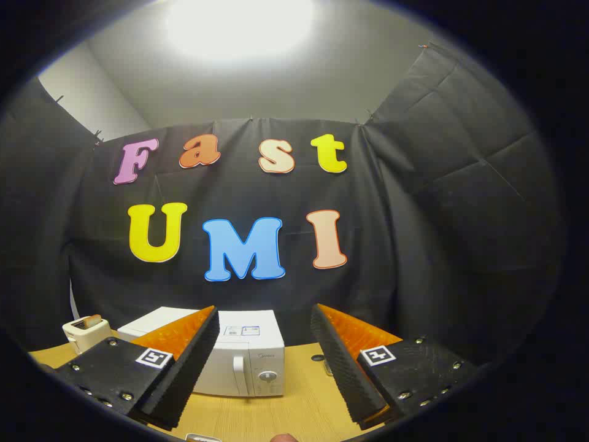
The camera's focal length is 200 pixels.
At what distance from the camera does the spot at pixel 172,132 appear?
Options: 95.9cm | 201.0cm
95.9cm
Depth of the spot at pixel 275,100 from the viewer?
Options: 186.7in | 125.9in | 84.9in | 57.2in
84.9in
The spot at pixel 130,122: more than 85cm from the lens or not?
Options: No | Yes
Yes
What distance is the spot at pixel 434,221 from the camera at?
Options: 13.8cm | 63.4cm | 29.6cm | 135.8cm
63.4cm
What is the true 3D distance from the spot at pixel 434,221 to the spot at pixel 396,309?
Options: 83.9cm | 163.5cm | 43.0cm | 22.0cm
43.0cm
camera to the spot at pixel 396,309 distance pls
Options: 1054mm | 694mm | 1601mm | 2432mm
694mm
